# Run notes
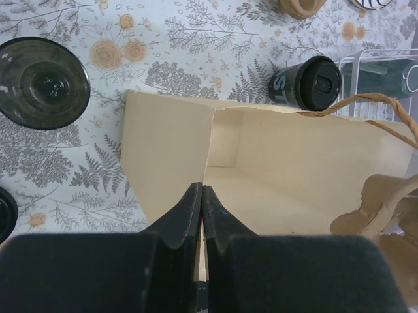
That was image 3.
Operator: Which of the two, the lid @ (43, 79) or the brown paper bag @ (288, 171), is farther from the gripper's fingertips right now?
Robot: the lid
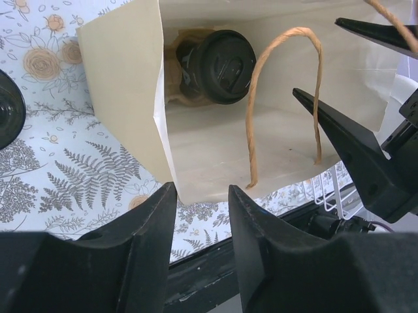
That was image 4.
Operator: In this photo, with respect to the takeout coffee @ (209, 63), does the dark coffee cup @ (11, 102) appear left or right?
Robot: left
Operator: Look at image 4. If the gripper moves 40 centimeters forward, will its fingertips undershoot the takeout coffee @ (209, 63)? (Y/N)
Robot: N
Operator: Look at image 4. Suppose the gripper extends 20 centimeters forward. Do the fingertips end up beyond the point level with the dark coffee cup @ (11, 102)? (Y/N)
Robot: Y
